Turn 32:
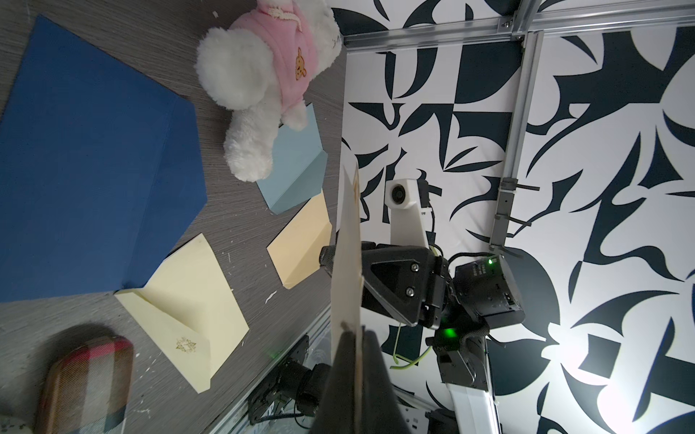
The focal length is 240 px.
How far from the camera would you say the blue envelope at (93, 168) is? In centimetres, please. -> About 23.7 cm
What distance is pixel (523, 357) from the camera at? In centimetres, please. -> About 64.6 cm
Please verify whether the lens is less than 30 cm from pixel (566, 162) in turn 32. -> No
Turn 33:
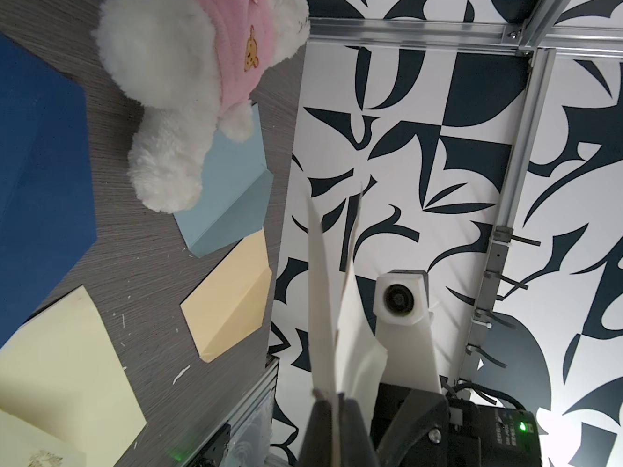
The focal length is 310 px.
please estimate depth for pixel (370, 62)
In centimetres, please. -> About 65.9 cm
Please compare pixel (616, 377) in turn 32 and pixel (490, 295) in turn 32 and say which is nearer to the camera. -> Pixel (490, 295) in turn 32
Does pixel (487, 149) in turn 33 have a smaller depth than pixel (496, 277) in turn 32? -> No
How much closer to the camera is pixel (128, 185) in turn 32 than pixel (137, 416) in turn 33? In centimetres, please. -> 13.7 cm
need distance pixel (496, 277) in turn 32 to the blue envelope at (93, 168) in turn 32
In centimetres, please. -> About 41.8 cm
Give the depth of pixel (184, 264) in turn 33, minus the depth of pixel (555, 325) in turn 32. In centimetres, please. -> -17.6 cm
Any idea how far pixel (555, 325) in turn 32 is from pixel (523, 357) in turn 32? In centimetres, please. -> About 11.7 cm
